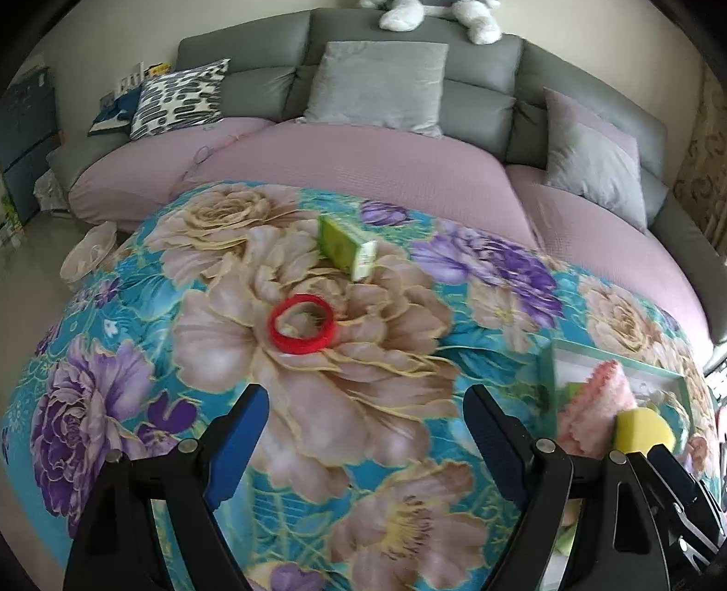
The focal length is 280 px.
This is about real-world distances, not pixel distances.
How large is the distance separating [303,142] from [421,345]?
54.0 centimetres

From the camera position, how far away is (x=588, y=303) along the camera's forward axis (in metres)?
0.300

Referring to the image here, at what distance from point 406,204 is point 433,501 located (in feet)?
1.262

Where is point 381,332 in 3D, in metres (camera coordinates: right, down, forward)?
(0.016, 0.032, 0.245)

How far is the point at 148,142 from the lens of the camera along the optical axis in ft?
2.181

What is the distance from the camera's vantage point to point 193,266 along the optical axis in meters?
0.271

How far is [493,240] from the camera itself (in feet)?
1.213

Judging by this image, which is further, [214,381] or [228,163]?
[228,163]

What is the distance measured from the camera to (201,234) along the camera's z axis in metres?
0.311

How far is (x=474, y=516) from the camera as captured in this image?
0.146m

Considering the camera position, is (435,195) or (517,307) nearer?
(517,307)

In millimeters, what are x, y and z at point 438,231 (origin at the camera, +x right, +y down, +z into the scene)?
(98, -85, 359)

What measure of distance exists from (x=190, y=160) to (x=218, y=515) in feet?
2.410

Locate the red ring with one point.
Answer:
(303, 324)

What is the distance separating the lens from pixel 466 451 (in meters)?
0.180

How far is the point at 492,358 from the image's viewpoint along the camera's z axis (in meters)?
0.237

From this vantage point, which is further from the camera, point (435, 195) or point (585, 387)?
point (435, 195)

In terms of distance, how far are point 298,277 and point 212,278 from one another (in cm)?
9.2
